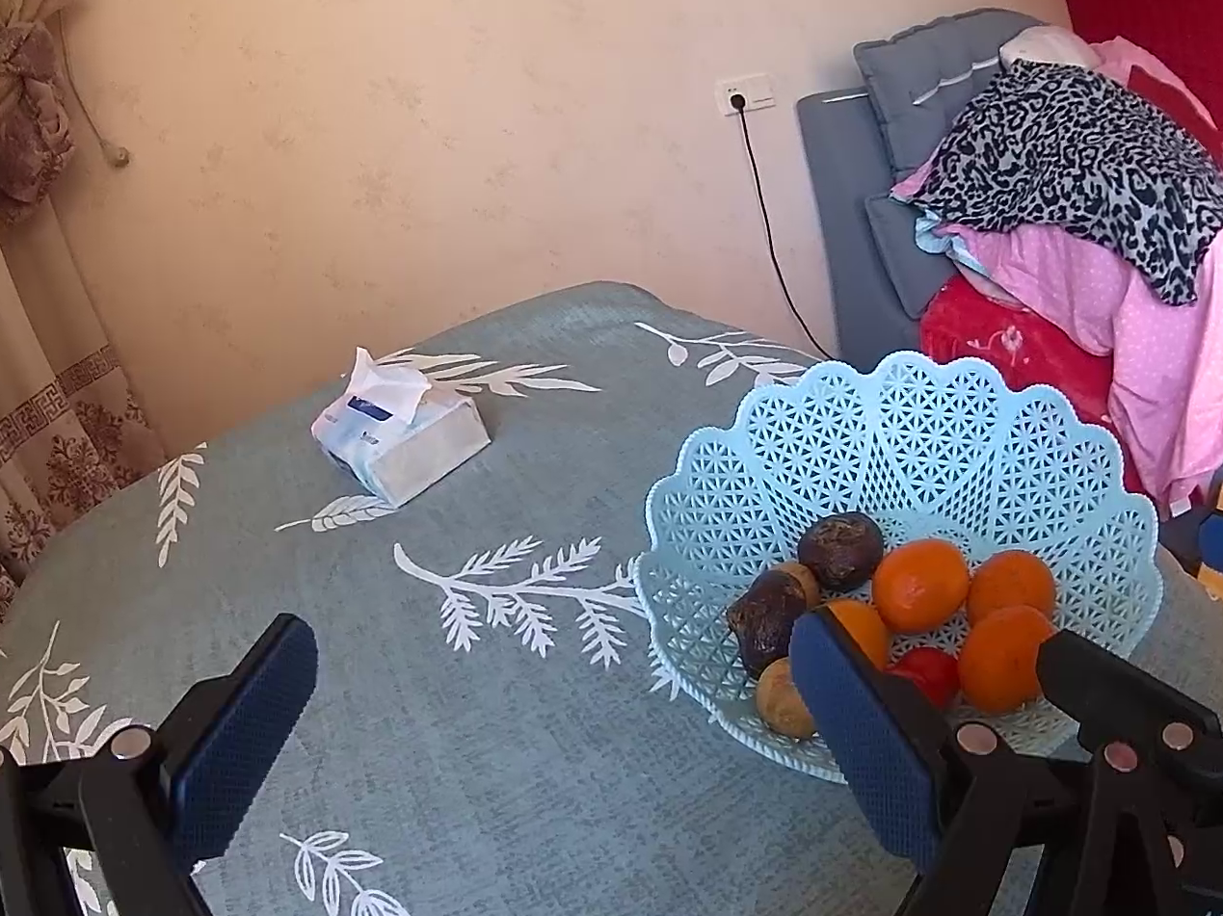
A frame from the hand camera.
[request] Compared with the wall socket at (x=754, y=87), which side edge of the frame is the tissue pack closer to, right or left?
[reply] Left.
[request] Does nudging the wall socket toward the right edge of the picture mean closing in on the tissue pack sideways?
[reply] No.
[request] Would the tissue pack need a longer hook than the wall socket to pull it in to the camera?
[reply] No.
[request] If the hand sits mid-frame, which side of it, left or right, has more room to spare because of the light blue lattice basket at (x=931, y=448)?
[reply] Left.
